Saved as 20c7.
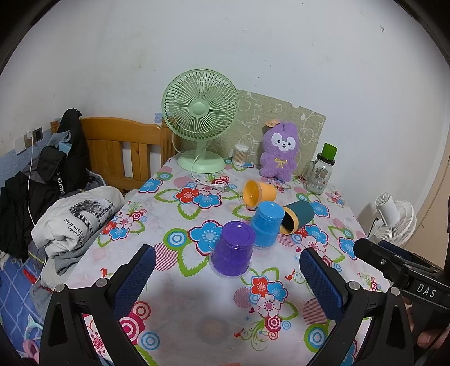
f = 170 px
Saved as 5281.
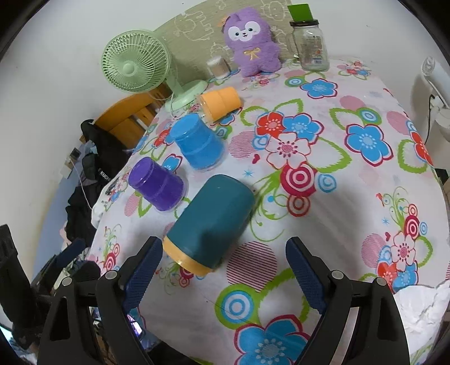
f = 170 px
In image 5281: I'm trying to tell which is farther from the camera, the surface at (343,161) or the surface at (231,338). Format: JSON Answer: {"value": "surface at (343,161)"}
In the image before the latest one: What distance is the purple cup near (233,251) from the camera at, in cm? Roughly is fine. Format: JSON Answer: {"value_cm": 24}
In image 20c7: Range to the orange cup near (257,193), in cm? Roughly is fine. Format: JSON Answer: {"value_cm": 43}
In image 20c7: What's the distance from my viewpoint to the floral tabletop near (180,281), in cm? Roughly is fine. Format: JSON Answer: {"value_cm": 25}
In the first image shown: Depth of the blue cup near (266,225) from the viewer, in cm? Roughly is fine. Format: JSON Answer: {"value_cm": 31}
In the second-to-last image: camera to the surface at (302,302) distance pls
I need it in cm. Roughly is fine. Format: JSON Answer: {"value_cm": 24}
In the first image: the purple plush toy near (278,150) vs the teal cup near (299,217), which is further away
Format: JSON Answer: {"value": "purple plush toy"}
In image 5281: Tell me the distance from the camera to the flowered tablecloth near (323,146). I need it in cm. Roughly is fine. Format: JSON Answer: {"value_cm": 21}
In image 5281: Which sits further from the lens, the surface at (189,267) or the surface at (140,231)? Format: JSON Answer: {"value": "surface at (140,231)"}
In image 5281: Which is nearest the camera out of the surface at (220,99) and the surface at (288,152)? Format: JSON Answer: {"value": "surface at (288,152)"}
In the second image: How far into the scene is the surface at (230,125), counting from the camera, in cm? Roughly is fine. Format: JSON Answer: {"value_cm": 32}
